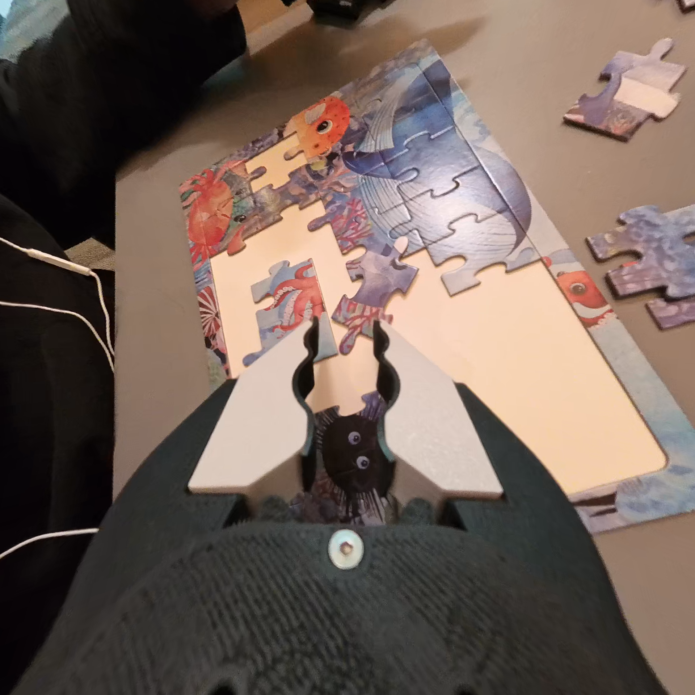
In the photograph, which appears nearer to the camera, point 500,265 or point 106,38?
point 500,265

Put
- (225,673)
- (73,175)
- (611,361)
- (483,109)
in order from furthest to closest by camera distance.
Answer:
(73,175) > (483,109) > (611,361) > (225,673)

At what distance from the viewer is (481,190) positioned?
0.547ft

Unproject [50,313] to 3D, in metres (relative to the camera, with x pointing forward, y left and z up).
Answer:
(0.201, 0.205, 0.023)

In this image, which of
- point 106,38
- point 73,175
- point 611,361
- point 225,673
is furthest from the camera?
point 73,175

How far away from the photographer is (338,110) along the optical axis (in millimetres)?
213

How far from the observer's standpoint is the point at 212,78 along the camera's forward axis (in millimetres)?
270

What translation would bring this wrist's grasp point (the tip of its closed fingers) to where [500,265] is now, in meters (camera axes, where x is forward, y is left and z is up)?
(0.001, -0.081, 0.029)

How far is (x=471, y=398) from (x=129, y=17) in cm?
33.1

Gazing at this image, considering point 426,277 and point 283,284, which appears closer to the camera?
point 426,277

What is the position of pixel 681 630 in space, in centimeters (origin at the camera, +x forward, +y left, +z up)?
(10.4, -11.9, -10.1)

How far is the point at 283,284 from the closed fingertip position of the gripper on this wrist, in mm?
63

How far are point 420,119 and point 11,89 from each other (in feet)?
1.142

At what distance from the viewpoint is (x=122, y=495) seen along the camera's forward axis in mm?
62

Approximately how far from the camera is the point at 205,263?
0.217 meters

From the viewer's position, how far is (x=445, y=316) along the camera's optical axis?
0.512ft

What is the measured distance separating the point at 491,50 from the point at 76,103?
0.320 meters

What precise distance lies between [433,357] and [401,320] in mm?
27

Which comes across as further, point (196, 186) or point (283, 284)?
point (196, 186)

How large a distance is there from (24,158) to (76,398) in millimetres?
237

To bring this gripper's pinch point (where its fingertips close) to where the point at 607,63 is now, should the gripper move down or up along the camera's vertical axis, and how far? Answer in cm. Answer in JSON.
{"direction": "up", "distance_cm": 14.1}

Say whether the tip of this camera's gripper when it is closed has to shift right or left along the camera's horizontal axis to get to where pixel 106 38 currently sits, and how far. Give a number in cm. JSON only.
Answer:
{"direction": "left", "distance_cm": 17.4}

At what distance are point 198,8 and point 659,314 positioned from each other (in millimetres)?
345

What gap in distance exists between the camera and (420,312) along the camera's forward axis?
0.161 metres

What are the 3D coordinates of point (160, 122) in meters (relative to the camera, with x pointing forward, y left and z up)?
(0.262, 0.168, 0.203)

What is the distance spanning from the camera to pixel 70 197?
281 mm

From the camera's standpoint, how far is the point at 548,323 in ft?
0.462
